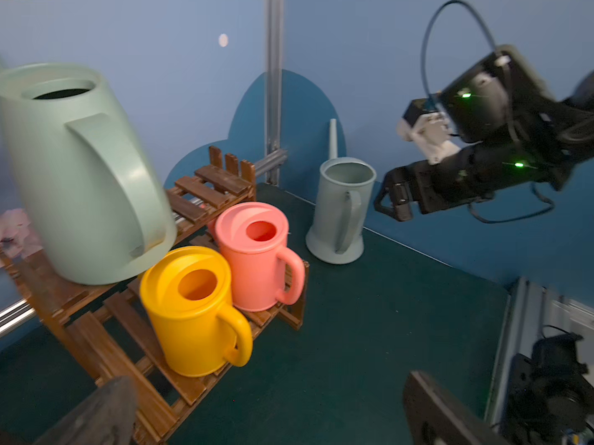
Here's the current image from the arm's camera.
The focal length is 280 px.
the pink can seen at (251, 228) ahead of fingertips along the approach axis ... 24.7cm
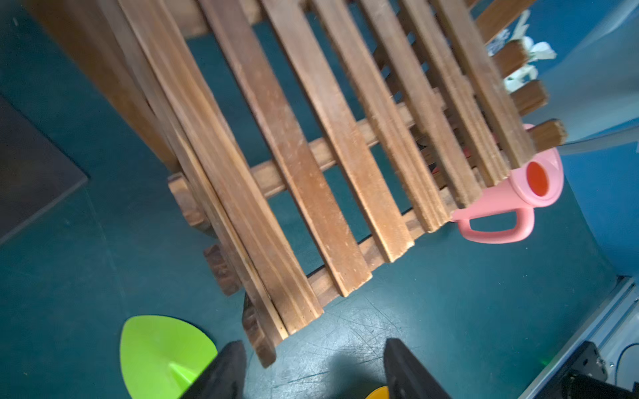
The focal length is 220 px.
the pink can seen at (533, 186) ahead of fingertips along the approach axis ... 18.5cm
